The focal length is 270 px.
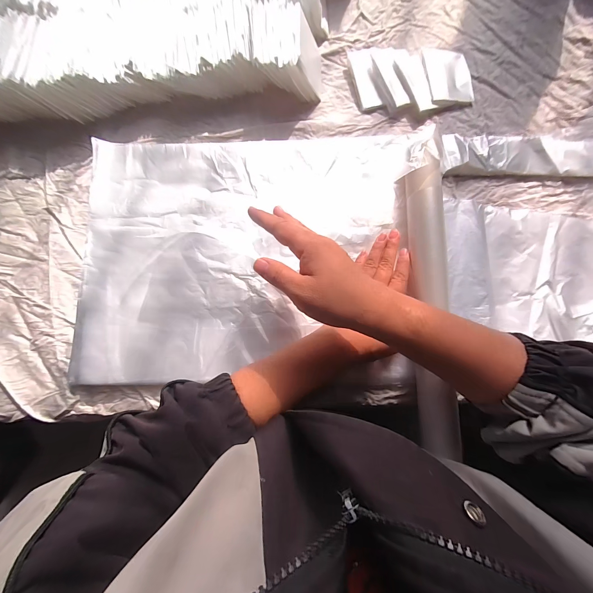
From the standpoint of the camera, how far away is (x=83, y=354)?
32.2 centimetres

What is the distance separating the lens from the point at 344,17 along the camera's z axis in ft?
1.326

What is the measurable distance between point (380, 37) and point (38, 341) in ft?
2.009

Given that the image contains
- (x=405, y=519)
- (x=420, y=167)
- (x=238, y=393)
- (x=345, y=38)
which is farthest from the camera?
(x=345, y=38)

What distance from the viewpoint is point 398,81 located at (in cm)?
36.8

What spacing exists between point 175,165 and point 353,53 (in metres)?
0.296

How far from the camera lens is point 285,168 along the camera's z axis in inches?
14.21

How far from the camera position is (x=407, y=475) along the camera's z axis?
143 millimetres

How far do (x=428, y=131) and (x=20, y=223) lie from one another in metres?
0.530

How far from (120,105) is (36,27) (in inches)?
4.07

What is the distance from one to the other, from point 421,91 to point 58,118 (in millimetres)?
491

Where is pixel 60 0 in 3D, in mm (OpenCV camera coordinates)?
(-290, -363, 335)

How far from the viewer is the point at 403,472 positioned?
0.144m

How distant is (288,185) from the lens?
1.171ft

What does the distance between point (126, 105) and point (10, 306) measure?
11.96 inches

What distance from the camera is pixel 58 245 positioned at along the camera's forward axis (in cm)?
35.0

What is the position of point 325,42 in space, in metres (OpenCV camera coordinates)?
(0.042, -0.371, 0.399)

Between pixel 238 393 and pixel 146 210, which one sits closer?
pixel 238 393

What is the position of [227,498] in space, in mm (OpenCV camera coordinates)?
(-44, 129, 175)

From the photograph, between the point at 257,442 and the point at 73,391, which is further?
the point at 73,391

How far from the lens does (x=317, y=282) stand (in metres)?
0.206

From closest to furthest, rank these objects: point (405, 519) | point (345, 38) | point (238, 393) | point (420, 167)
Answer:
point (405, 519) < point (238, 393) < point (420, 167) < point (345, 38)

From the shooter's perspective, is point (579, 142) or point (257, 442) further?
point (579, 142)
